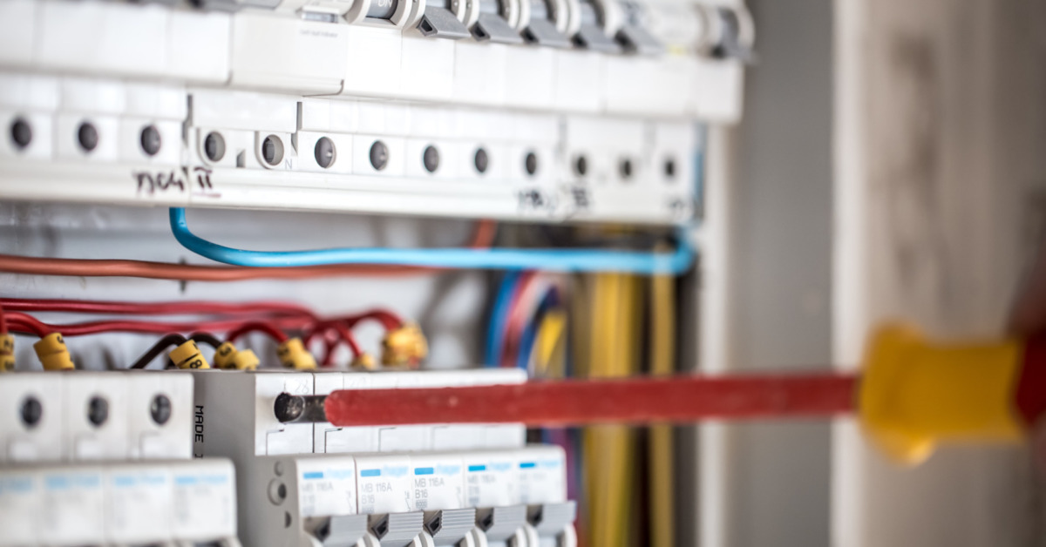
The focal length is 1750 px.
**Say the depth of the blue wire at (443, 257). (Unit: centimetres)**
52.1 cm.

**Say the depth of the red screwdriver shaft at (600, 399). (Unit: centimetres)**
38.0 cm.

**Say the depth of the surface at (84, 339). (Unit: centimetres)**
49.0 cm.

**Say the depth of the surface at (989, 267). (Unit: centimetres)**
59.1 cm.

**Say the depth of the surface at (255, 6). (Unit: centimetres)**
44.6 cm.

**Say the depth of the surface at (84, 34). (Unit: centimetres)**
42.8 cm.

